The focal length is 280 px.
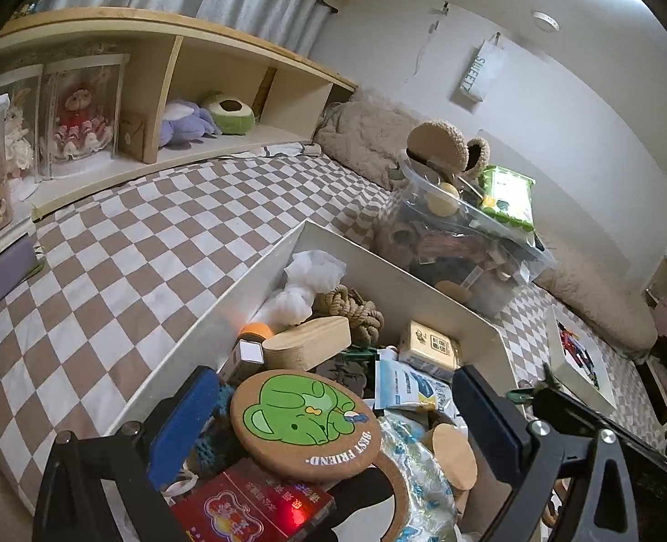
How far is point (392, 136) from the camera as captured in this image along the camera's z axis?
0.918m

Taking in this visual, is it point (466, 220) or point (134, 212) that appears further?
point (466, 220)

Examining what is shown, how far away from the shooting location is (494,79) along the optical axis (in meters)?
0.879

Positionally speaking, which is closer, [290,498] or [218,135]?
[290,498]

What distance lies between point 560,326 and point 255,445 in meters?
0.927

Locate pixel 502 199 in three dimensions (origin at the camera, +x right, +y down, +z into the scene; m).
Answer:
(0.304, -0.133, 0.429)

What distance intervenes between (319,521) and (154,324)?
22.5 centimetres

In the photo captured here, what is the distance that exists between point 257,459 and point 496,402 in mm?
114

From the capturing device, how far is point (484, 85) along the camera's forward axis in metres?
0.845

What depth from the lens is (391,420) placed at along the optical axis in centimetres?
18.8

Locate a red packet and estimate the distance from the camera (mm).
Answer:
(254, 523), 90 mm

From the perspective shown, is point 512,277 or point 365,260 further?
point 512,277

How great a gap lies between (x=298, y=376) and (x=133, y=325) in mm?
171

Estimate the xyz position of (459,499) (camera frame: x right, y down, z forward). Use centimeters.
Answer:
(10.5, 18.7, 15.6)

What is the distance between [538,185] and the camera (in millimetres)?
1008

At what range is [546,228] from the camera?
3.018 feet

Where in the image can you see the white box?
[226, 313]

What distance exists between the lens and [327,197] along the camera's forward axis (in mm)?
673

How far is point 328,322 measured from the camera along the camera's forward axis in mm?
258

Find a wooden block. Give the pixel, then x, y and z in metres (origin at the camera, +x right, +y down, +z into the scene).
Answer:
(308, 347), at (-0.020, 0.060, 0.214)

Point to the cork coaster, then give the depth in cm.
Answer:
(306,424), 14.8 cm
